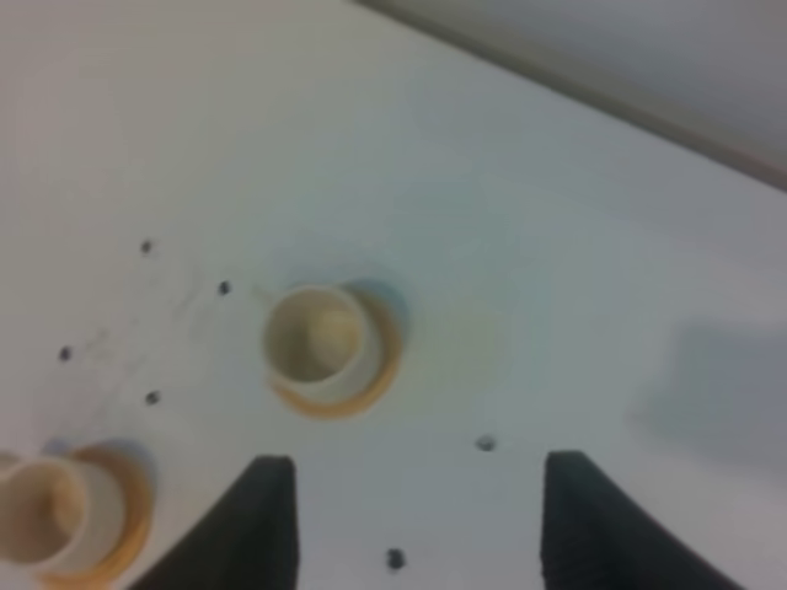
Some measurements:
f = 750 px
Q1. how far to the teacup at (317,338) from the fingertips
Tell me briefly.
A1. The teacup at (317,338) lies roughly 282mm from the fingertips.

